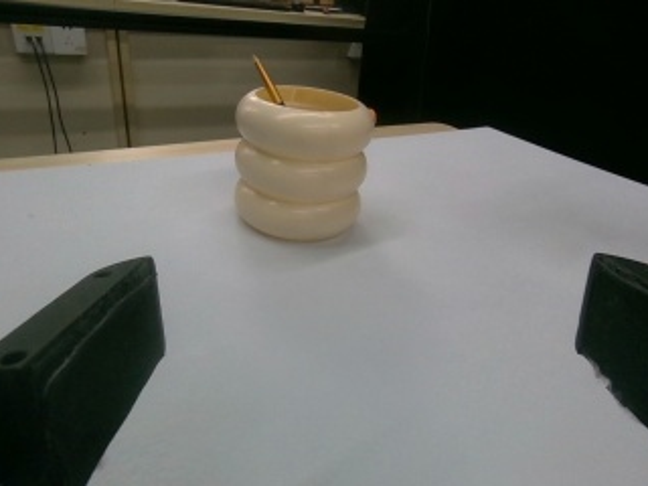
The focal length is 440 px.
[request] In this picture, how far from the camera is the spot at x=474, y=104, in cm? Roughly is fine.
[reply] Approx. 132cm
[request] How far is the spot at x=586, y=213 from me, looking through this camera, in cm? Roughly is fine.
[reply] Approx. 45cm
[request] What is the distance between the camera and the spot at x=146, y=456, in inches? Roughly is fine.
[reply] Approx. 7in
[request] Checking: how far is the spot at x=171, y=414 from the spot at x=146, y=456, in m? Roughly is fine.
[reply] Approx. 0.02m
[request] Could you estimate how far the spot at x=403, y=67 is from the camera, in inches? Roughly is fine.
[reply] Approx. 58in
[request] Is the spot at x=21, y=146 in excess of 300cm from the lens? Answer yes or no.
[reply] No
